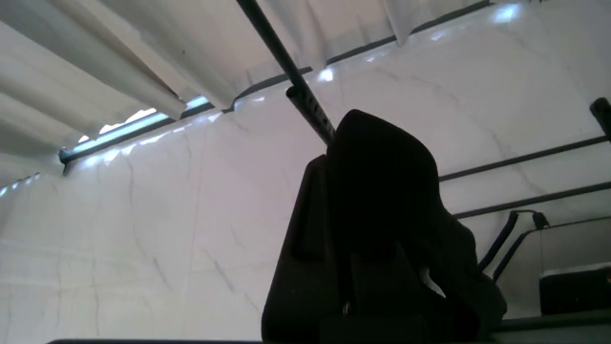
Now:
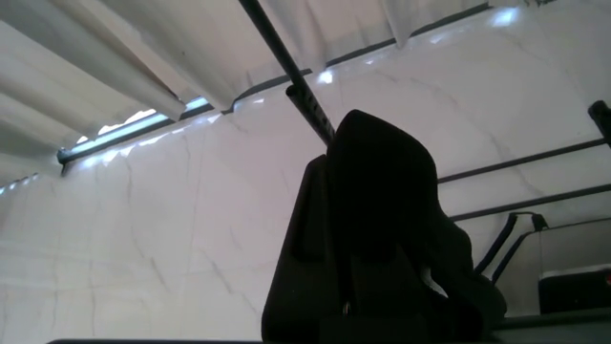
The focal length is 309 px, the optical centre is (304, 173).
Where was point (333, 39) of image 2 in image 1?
[333, 37]
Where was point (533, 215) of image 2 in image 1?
[534, 213]
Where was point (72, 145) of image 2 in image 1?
[73, 145]
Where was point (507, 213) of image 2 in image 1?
[508, 211]
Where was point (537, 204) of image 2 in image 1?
[538, 201]
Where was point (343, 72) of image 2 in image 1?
[343, 70]
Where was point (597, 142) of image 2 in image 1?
[599, 140]
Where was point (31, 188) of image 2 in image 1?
[34, 188]
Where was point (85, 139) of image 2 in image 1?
[86, 138]
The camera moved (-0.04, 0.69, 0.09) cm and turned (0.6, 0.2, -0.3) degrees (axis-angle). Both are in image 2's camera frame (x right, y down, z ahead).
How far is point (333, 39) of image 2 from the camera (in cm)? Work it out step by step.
Match in image 1: (333, 37)
Lens distortion: small
Corrected for the turn = (333, 37) rotated by (-0.6, -0.2, 0.3) degrees = (332, 41)
Shift in y = 41 - 39 = 2 px, too small to triangulate
Depth by eye ≈ 142.0 cm
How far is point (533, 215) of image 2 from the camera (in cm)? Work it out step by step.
Match in image 1: (534, 213)
Lens distortion: small
Corrected for the turn = (534, 213) rotated by (-0.6, -0.2, 0.3) degrees = (532, 217)
Shift in y = 217 - 215 = 2 px, too small to triangulate
Depth by eye ≈ 92.5 cm
